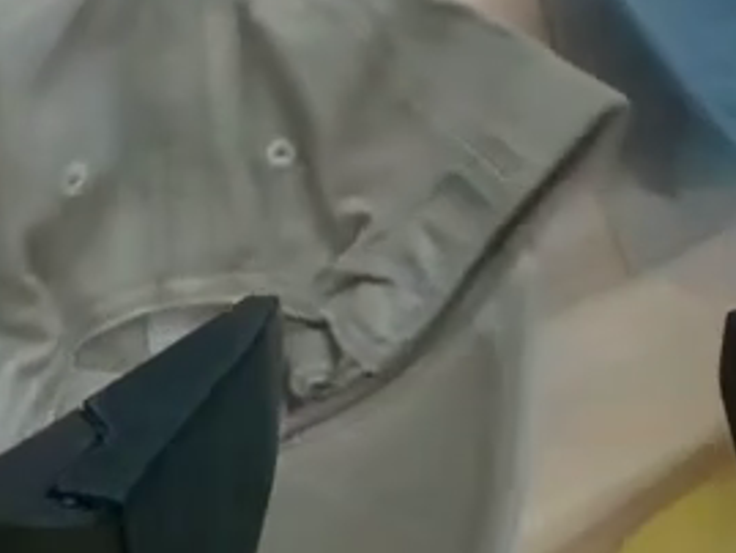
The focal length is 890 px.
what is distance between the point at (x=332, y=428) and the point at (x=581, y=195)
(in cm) 10.8 cm
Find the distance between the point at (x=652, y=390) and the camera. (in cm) 30.4 cm
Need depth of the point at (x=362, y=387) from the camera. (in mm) 264 mm
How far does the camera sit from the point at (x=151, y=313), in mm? 240 mm
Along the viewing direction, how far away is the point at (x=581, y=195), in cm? 28.6 cm
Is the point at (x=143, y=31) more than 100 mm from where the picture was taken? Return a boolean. true
